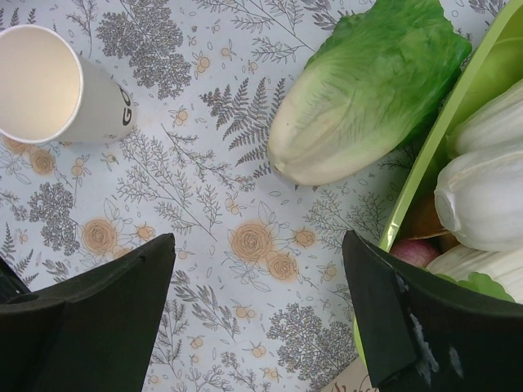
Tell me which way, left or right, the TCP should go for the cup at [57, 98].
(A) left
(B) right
A
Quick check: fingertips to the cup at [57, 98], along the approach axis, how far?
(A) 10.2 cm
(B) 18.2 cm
B
